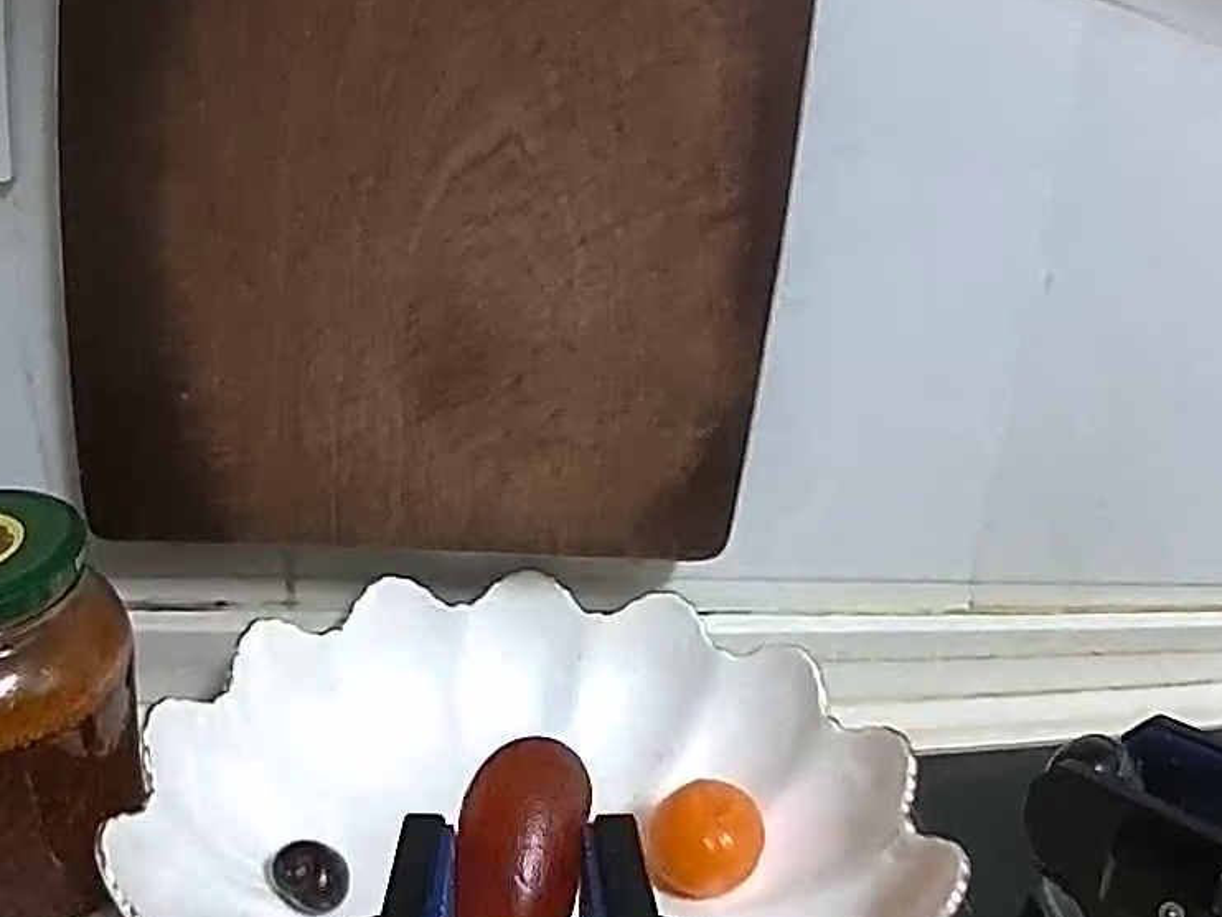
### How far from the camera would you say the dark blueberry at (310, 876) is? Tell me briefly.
Along the camera's viewing axis, the dark blueberry at (310, 876) is 343 millimeters out.

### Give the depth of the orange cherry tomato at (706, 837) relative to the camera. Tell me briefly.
The depth of the orange cherry tomato at (706, 837) is 362 millimeters.

